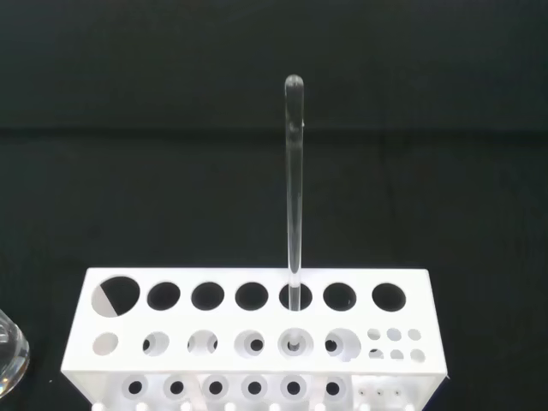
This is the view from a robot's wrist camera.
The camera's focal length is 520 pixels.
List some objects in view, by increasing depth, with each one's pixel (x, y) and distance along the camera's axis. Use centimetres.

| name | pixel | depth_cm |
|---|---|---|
| glass stirring rod | [294, 84] | 22.3 |
| clear glass beaker | [14, 346] | 38.6 |

